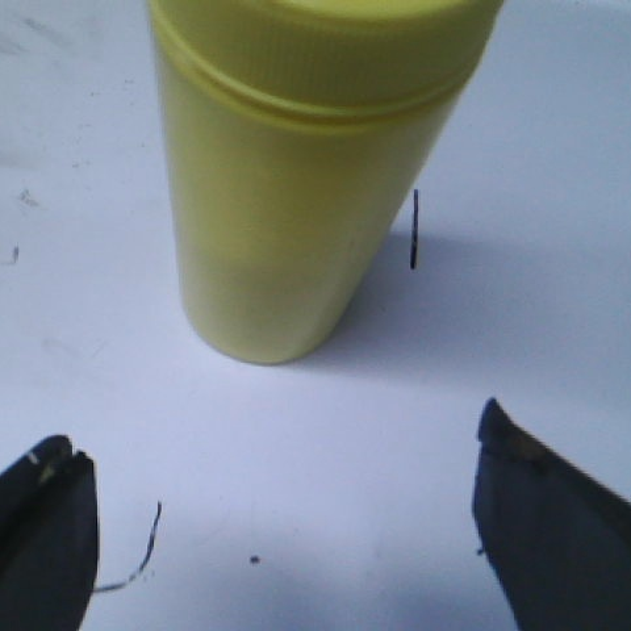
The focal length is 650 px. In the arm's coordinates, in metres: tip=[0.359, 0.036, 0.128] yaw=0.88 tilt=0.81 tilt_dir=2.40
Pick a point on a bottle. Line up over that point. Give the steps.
Bottle: at (305, 108)
Going straight down, the gripper lands at: (265, 541)
Error right in the picture ≈ 0.003 m
Error up in the picture ≈ 0.052 m
Picture right, in the arm's axes = (cos(yaw), sin(yaw)) = (cos(0.88), sin(0.88)) = (0.637, 0.771)
Picture up, in the arm's axes = (-sin(yaw), cos(yaw)) = (-0.771, 0.637)
Move = error right × picture right + error up × picture up = 0.003 × (0.637, 0.771) + 0.052 × (-0.771, 0.637) = (-0.038, 0.035) m
Target = tip + move = (0.359, 0.036) + (-0.038, 0.035) = (0.321, 0.071) m
Length of the move = √((-0.038)² + 0.035²) = 0.052 m
Lined up to begin with (within 0.02 m)? 0.052 ≥ 0.02, so no
